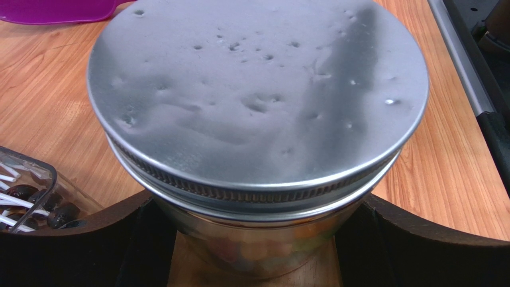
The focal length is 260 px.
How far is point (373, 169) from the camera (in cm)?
5.1
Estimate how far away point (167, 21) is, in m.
0.071
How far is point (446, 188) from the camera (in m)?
0.152
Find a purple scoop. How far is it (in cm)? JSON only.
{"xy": [29, 12], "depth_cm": 24.6}
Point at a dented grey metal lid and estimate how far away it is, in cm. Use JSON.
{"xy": [259, 95], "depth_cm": 5.8}
